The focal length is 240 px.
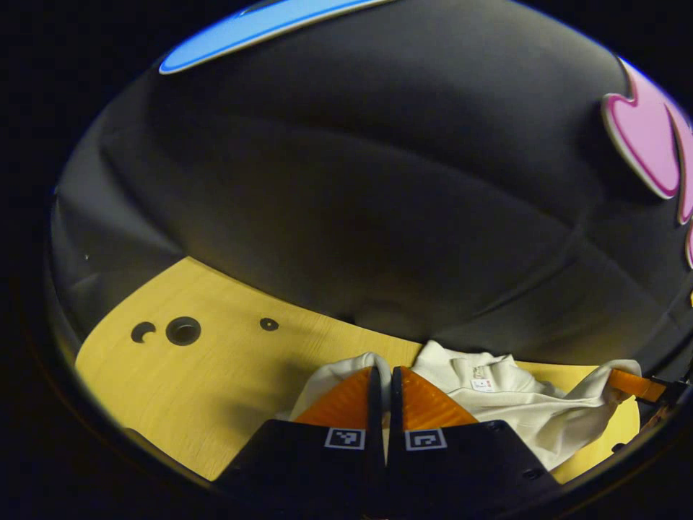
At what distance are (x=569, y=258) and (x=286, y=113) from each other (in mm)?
239

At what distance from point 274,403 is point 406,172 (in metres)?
0.276

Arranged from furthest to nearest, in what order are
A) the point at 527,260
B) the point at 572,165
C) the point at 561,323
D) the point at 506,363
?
the point at 506,363 > the point at 561,323 > the point at 527,260 > the point at 572,165

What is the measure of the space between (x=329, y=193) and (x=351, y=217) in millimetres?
26

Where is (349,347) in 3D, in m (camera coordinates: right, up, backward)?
(0.000, -0.132, -0.288)

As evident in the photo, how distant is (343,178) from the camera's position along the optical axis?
0.469 feet

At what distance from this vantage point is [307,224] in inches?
7.24

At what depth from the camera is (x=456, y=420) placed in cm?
6.4

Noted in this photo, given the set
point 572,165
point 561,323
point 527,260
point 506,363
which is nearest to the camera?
point 572,165

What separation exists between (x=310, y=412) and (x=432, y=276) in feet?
0.481

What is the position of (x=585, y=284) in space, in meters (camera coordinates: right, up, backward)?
(0.210, -0.023, -0.121)

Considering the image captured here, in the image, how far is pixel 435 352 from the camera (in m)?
0.276

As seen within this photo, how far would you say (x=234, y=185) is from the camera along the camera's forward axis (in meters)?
0.177

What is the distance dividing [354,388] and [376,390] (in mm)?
12

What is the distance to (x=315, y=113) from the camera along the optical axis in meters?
0.115

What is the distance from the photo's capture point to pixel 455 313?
0.680 ft

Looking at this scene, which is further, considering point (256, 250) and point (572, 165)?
point (256, 250)

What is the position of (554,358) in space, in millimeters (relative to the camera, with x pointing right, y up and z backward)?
(315, -179, -217)

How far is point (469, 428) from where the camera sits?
52mm

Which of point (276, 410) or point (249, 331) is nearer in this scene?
point (276, 410)

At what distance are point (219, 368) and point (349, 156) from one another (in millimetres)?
282

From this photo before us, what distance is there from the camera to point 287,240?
0.207 metres

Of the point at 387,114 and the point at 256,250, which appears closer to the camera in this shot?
the point at 387,114
